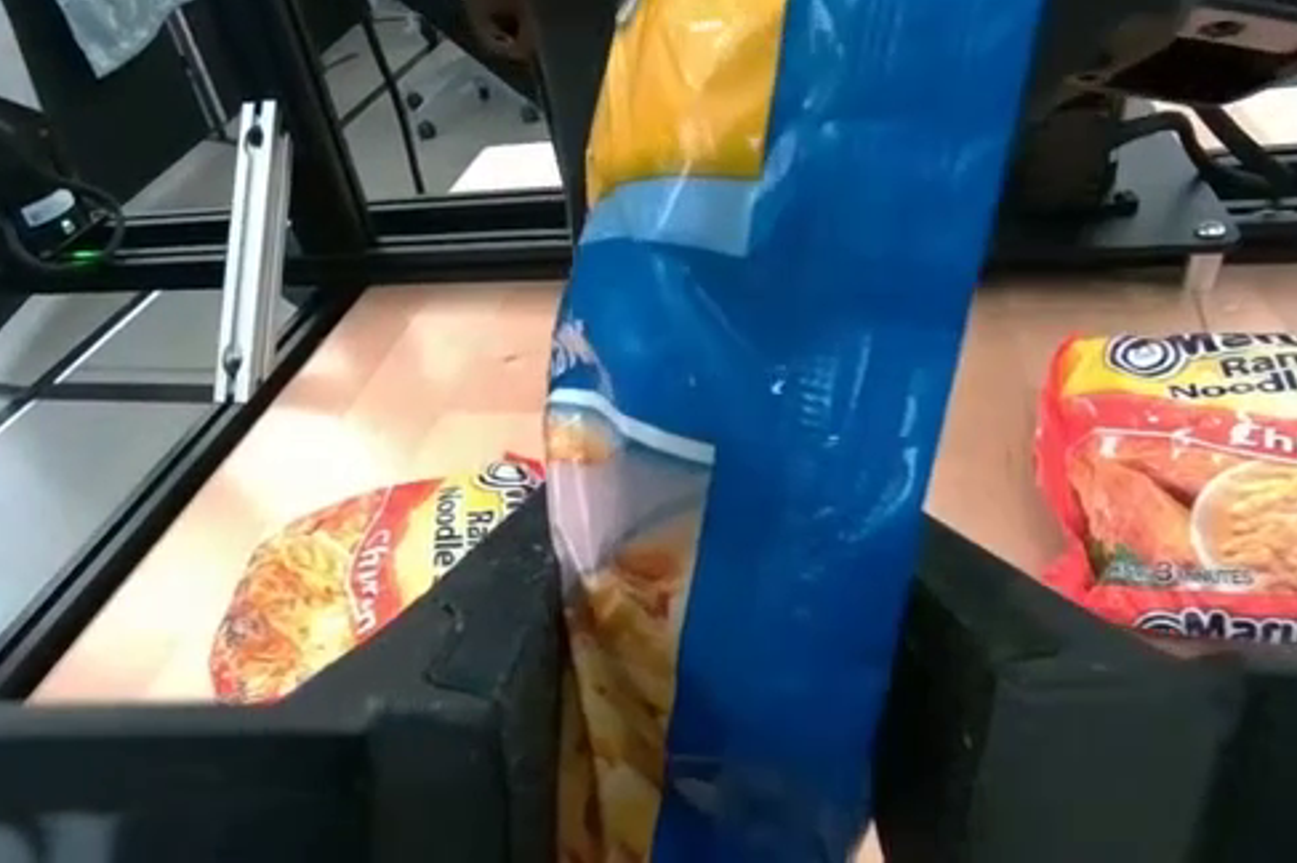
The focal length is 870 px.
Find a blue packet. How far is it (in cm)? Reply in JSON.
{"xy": [821, 59], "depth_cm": 6.3}
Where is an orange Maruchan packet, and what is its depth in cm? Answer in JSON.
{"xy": [1242, 448], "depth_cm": 24.2}
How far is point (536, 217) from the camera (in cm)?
47.6
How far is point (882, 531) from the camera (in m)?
0.069
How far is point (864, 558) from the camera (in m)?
0.070
